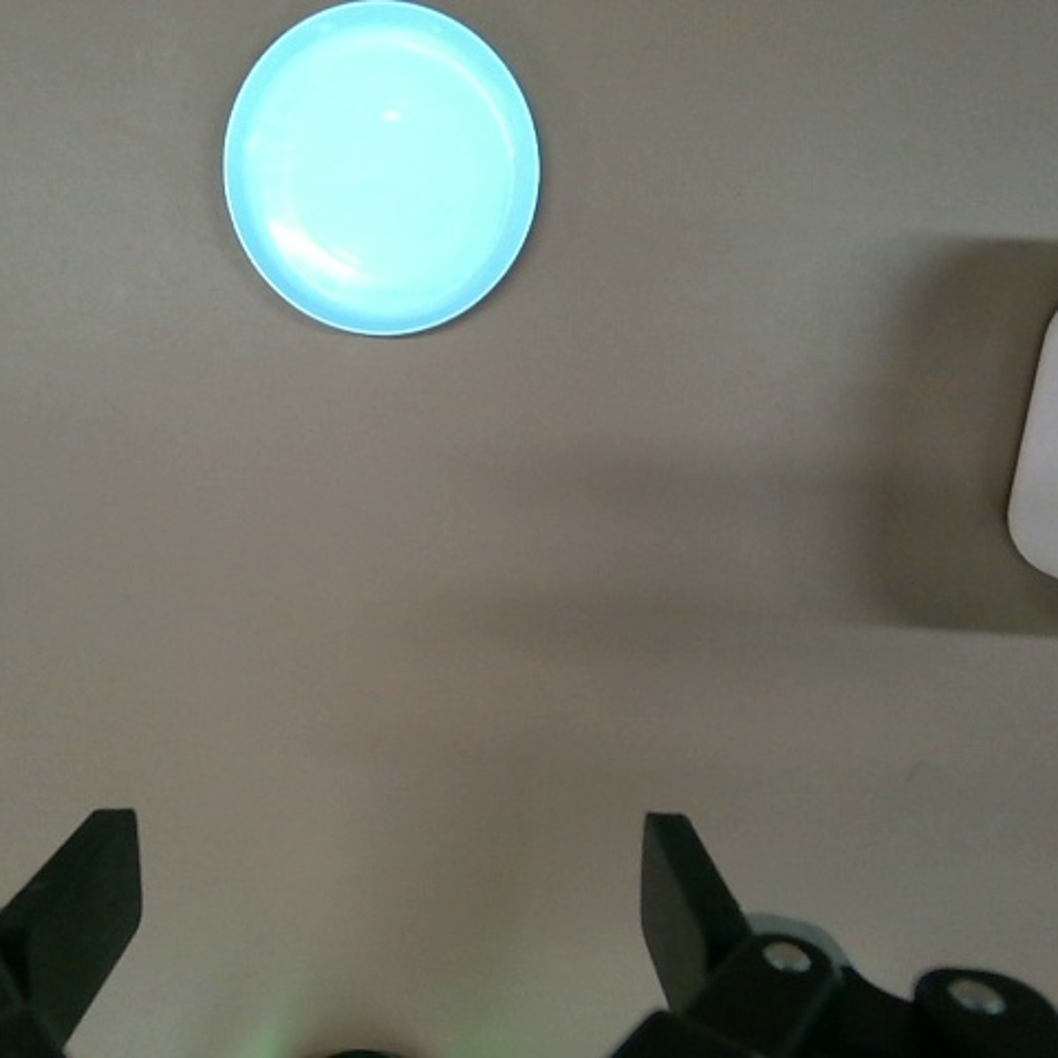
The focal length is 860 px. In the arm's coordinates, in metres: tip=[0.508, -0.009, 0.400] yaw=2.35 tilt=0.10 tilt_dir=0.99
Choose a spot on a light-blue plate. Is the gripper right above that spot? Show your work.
Light-blue plate: at (382, 168)
Going straight down, the gripper lands at: (414, 519)
Error right in the image ≈ -0.013 m
Error up in the image ≈ 0.216 m
Image right, in the arm's axes = (cos(yaw), sin(yaw)) = (cos(2.35), sin(2.35)) = (-0.703, 0.711)
Image up, in the arm's axes = (-sin(yaw), cos(yaw)) = (-0.711, -0.703)
Move = error right × image right + error up × image up = -0.013 × (-0.703, 0.711) + 0.216 × (-0.711, -0.703) = (-0.144, -0.161) m
New position = tip + move = (0.508, -0.009) + (-0.144, -0.161) = (0.364, -0.170) m
Length of the move = √((-0.144)² + (-0.161)²) = 0.216 m
Lined up (within 0.02 m)? 0.216 ≥ 0.02, so no
